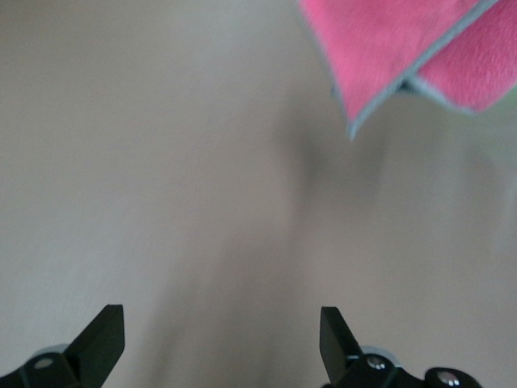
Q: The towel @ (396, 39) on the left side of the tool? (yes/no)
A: No.
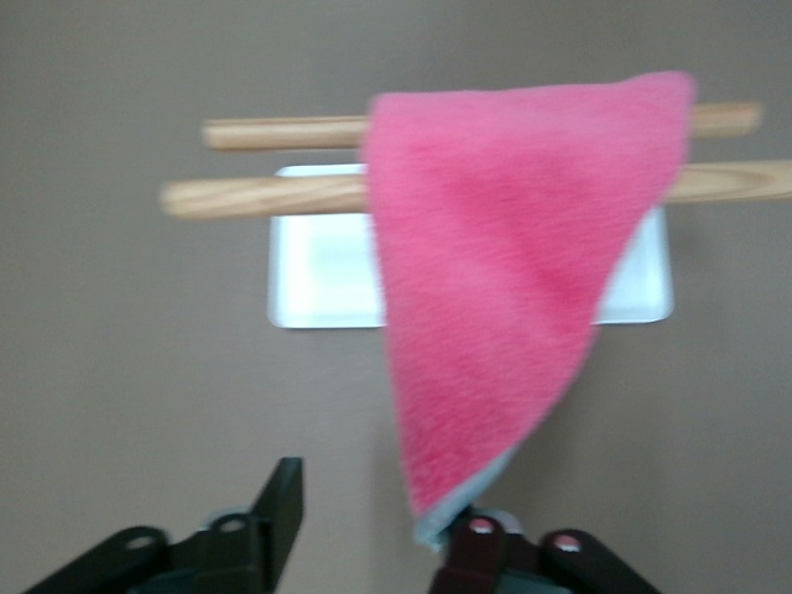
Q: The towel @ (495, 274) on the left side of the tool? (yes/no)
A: No.
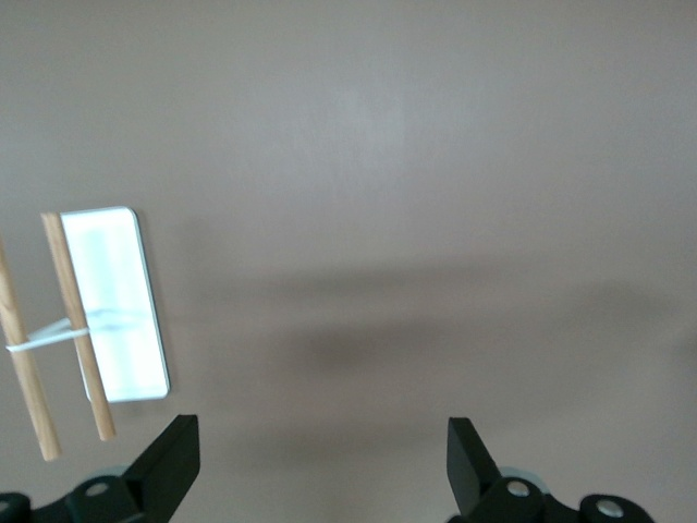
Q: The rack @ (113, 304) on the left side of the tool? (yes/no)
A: Yes.
